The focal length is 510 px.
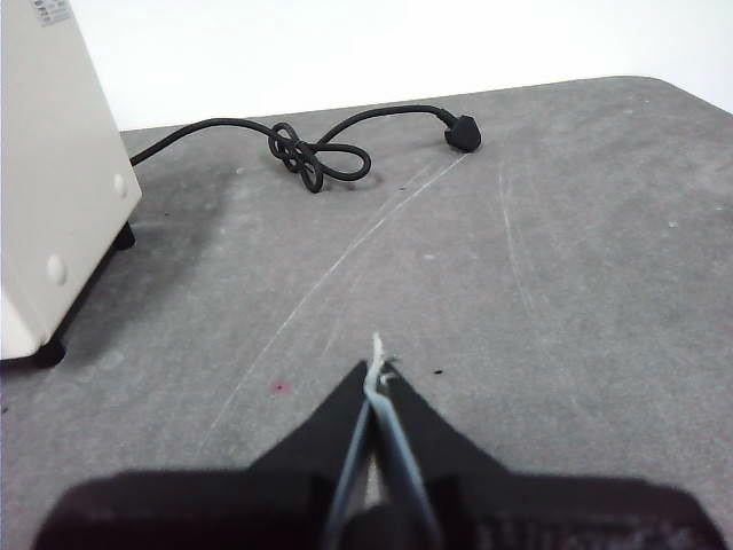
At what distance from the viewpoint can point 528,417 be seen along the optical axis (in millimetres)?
260

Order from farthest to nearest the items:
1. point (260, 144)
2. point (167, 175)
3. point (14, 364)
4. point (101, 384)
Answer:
point (260, 144) → point (167, 175) → point (14, 364) → point (101, 384)

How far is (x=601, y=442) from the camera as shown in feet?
0.800

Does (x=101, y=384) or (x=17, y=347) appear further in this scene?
(x=101, y=384)

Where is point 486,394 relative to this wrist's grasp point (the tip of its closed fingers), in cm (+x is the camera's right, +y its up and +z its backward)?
(5.9, -3.9, -14.1)

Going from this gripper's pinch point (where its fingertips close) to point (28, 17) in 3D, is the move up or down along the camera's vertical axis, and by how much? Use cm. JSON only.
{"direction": "up", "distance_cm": 17.3}

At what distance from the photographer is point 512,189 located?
469 millimetres

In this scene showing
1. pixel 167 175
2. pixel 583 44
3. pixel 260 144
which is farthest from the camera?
pixel 583 44

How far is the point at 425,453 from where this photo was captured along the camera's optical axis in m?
0.084

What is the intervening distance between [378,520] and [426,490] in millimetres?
129

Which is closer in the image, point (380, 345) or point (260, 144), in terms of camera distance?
point (380, 345)

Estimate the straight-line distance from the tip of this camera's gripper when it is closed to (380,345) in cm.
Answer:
17.1

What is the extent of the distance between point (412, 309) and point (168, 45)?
0.535 m

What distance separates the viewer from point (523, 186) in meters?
0.474

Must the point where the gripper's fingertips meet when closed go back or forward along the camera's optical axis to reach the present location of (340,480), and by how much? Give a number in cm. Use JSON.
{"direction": "back", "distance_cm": 5.6}

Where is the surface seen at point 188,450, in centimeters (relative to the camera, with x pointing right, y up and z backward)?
(-9.4, -8.9, -26.1)

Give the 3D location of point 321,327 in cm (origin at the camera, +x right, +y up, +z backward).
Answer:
(-3.5, -3.5, -33.3)

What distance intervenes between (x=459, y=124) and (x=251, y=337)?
0.327 meters

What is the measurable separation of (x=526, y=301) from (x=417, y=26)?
1.559ft

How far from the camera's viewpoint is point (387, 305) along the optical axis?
346mm

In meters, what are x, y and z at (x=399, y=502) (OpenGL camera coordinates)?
(0.004, -0.041, -0.092)

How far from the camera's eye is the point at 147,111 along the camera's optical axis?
0.711 metres

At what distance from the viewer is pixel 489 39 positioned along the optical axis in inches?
26.87

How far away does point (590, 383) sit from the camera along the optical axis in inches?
10.81

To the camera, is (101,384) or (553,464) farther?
(101,384)

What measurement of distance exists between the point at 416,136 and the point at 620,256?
0.308 m

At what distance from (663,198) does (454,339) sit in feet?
0.805
